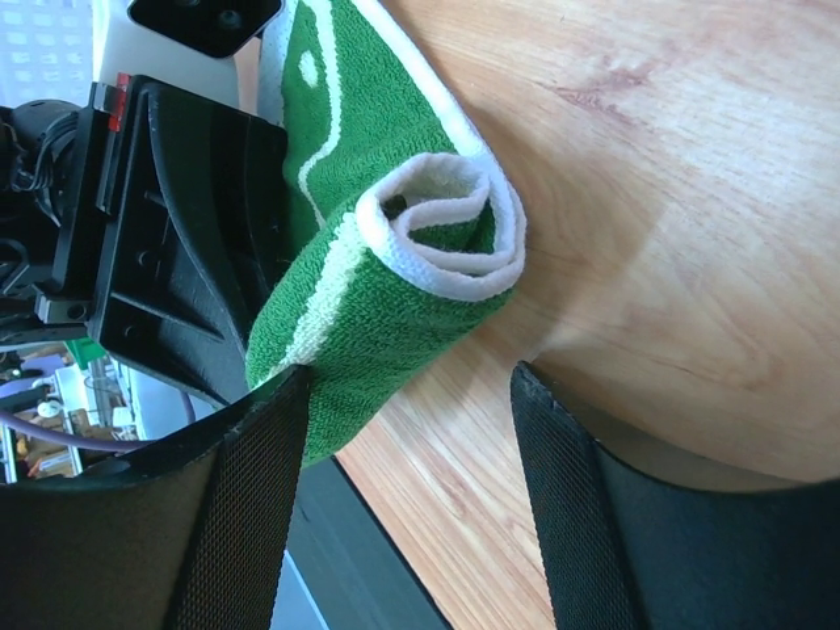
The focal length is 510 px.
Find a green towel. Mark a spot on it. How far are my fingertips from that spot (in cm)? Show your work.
Where the fingertips would meet: at (410, 382), depth ≈ 14.9 cm
Green towel: at (403, 229), depth ≈ 11.1 cm
Forward = object depth − fingertip depth = 11.1 − 14.9 = -3.8 cm
Right of the fingertips ≈ -0.1 cm
Down from the fingertips ≈ -3.9 cm
Straight-line distance = √(forward² + right² + down²) = √((-3.8)² + (-0.1)² + (-3.9)²) = 5.4 cm
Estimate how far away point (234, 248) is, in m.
0.20
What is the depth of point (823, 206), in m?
0.09
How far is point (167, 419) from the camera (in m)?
0.62
